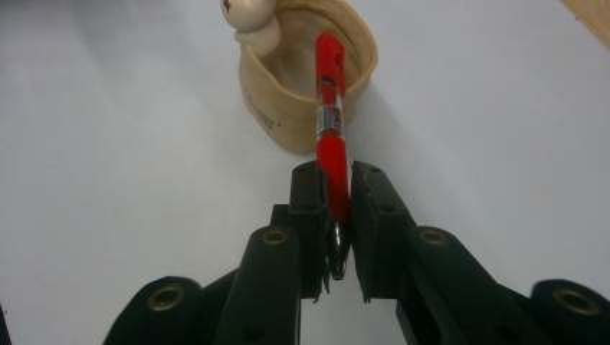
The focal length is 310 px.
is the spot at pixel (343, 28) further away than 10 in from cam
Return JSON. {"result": false}
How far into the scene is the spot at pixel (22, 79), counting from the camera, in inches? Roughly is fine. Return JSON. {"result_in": 9}
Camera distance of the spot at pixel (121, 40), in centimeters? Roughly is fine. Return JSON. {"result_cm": 25}
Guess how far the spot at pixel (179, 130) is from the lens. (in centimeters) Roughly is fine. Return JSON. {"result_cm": 23}
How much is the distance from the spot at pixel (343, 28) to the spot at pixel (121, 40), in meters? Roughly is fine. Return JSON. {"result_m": 0.18}
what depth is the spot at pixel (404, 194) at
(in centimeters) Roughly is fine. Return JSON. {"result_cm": 22}
